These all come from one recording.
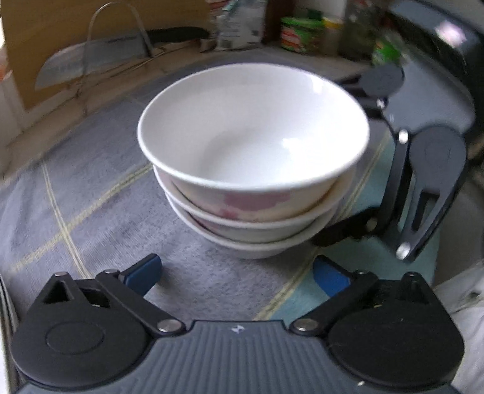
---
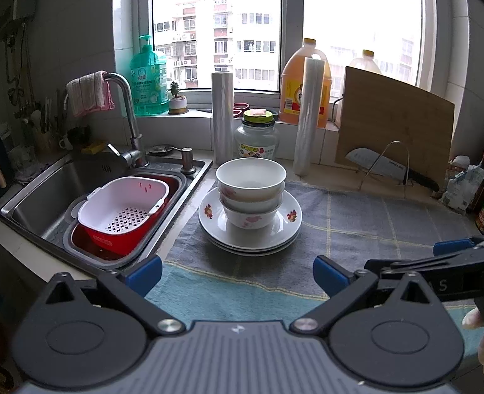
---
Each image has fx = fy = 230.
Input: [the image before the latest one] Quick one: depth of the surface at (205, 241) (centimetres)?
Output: about 16.3 cm
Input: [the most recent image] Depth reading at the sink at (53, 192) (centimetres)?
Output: about 63.5 cm
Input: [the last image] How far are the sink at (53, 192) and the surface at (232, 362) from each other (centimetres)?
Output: about 89.9 cm
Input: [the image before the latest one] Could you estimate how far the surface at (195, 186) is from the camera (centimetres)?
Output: about 8.4 cm
